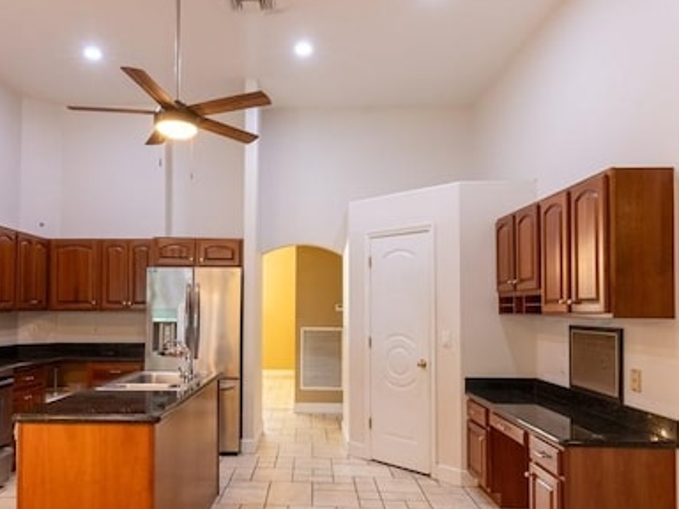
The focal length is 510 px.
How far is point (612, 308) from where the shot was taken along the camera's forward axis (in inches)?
113

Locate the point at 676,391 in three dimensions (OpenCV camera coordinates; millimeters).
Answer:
(1694, 713, 2814)

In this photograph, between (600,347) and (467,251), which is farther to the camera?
(467,251)

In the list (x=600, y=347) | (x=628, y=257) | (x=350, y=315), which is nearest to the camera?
(x=628, y=257)

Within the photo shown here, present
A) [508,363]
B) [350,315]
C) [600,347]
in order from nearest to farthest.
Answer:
[600,347] → [508,363] → [350,315]

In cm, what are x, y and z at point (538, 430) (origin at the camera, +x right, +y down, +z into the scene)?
(113, 103, 307)

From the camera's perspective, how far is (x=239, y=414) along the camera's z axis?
4979mm

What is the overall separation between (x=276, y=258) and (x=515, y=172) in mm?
6117

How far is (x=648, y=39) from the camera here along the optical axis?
3229 millimetres

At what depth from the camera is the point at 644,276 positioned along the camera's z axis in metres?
2.86

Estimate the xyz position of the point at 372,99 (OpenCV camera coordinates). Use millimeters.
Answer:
(319, -1675, 5900)

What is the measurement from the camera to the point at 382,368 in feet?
16.1

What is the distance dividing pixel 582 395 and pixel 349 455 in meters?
2.33

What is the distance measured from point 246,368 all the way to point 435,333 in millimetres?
1914

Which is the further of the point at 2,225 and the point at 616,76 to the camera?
the point at 2,225

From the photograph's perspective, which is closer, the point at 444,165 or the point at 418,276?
the point at 418,276

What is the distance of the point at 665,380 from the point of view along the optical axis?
2895 millimetres

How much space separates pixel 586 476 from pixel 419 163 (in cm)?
403

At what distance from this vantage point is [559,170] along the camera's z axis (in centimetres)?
421

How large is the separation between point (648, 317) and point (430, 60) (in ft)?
10.4

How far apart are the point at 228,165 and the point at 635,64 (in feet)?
12.7

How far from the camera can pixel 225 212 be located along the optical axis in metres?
5.79

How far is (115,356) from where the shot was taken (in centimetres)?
530
